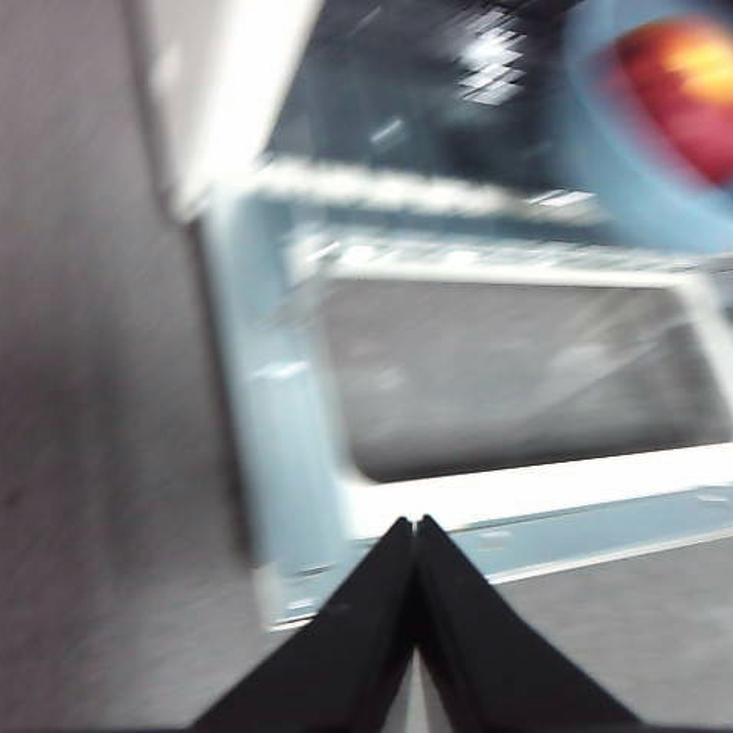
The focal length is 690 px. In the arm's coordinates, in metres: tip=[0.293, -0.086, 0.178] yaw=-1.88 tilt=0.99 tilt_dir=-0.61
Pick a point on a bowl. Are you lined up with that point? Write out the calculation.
Bowl: pixel (596, 170)
Spot straight below the gripper: (240, 672)
Offset right in the picture ≈ 0.121 m
Offset up in the picture ≈ 0.211 m
Picture right, in the arm's axes = (cos(yaw), sin(yaw)) = (cos(-1.88), sin(-1.88)) = (-0.304, -0.953)
Picture up, in the arm's axes = (-sin(yaw), cos(yaw)) = (0.953, -0.304)
Move = offset right × picture right + offset up × picture up = 0.121 × (-0.304, -0.953) + 0.211 × (0.953, -0.304) = (0.164, -0.179) m
Target = tip + move = (0.293, -0.086) + (0.164, -0.179) = (0.457, -0.265) m
Length of the move = √(0.164² + (-0.179)²) = 0.243 m
Lined up (within 0.02 m)? 0.243 ≥ 0.02, so no
